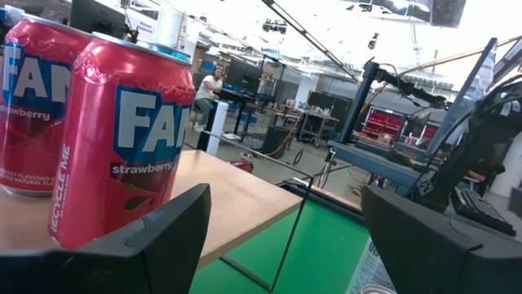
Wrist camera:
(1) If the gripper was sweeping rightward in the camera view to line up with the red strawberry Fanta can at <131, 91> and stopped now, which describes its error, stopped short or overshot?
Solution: Overshot
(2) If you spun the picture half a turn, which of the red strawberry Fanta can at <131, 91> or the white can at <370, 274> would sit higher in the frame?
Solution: The white can
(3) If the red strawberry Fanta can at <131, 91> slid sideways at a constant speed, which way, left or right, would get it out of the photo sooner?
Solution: Left
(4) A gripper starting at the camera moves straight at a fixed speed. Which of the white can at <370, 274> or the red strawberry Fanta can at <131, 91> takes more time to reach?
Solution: The white can
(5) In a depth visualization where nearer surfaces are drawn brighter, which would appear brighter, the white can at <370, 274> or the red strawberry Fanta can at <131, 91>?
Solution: The red strawberry Fanta can
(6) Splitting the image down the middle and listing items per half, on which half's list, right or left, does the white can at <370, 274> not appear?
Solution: Left
